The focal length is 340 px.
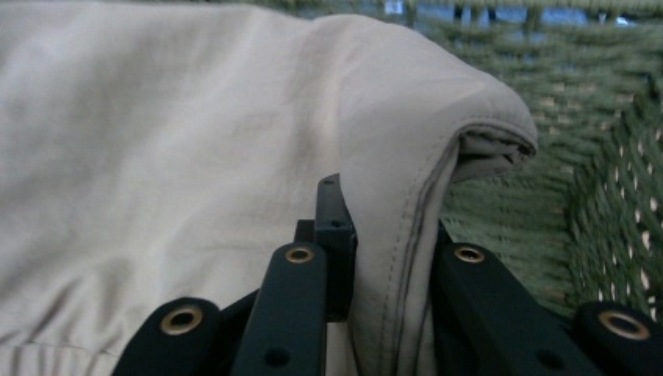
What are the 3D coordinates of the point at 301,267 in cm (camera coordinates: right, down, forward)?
(-0.6, 1.6, 6.8)

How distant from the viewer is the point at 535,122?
0.171m

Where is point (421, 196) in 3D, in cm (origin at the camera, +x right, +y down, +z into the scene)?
(1.9, 0.2, 7.0)

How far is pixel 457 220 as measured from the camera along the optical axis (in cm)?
20.6

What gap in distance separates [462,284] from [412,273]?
0.039ft

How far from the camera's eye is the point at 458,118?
7.0cm

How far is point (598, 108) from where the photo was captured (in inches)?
6.09

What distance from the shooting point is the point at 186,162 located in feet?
0.486

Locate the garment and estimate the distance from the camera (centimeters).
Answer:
[157,141], 15.3 centimeters

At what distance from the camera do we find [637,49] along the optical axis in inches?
5.16

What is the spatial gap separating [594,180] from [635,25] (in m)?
0.074

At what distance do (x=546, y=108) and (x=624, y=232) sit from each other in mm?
64

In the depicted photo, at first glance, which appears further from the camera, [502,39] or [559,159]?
[559,159]

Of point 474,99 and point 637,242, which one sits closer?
point 474,99

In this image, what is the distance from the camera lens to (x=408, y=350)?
71 mm

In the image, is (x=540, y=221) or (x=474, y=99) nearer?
(x=474, y=99)

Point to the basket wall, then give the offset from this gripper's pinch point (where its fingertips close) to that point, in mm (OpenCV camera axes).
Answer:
[594,157], offset (126, -22, 59)

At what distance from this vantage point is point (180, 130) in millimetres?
153

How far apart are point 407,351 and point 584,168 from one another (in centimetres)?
16.8
